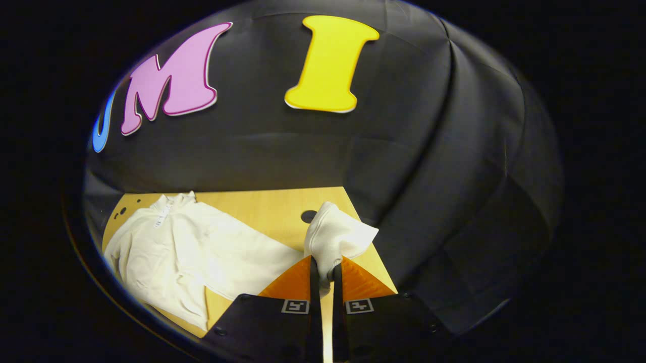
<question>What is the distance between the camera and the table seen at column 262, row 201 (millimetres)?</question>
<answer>481</answer>
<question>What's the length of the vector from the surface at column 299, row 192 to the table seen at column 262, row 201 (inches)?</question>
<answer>5.1</answer>
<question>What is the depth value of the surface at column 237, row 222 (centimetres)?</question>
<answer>38.2</answer>
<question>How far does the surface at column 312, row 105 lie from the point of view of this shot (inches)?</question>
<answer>12.9</answer>
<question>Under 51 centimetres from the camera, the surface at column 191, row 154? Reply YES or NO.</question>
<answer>YES</answer>
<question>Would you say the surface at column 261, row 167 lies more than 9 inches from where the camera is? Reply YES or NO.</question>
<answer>YES</answer>
